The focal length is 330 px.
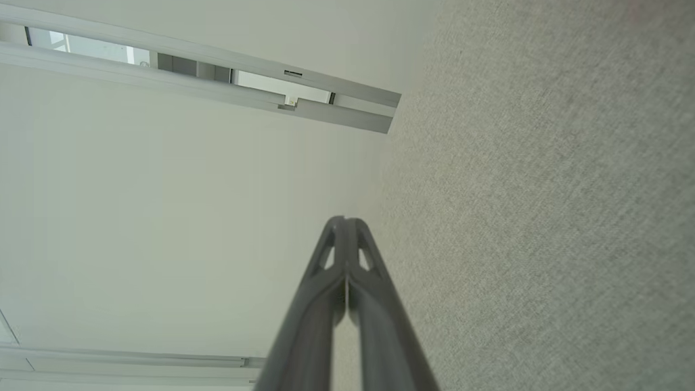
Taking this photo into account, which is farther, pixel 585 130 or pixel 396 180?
pixel 396 180

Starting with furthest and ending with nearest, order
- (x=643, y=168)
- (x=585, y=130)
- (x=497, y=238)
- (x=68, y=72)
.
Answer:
(x=68, y=72)
(x=497, y=238)
(x=585, y=130)
(x=643, y=168)

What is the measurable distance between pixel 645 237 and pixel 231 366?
131.8 centimetres

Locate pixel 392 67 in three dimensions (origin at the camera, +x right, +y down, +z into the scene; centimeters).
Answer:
(9.0, -25.6, 67.8)

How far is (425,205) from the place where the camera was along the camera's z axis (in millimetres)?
280

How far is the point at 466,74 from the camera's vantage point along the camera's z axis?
25.6 centimetres

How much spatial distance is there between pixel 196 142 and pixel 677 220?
0.756 m

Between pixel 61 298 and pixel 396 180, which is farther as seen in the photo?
pixel 61 298

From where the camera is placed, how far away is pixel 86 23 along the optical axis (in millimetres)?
558

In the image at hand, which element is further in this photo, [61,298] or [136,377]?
[136,377]

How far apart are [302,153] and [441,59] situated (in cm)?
49.8

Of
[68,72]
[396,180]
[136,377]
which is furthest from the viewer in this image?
[136,377]

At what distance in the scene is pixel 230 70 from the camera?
656mm

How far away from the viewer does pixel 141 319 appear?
1.008m

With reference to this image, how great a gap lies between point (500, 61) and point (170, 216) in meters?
0.813

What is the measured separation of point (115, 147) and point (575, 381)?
2.724 feet

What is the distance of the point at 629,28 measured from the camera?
0.469 feet

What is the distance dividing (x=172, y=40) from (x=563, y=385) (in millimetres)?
710

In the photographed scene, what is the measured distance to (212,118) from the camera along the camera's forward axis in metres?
0.691

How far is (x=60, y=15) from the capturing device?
1.796ft

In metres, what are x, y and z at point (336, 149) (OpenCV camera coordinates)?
(-0.024, -0.104, 0.773)

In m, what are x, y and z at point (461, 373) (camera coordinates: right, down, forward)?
(0.070, 0.110, 0.206)

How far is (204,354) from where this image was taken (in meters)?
1.153
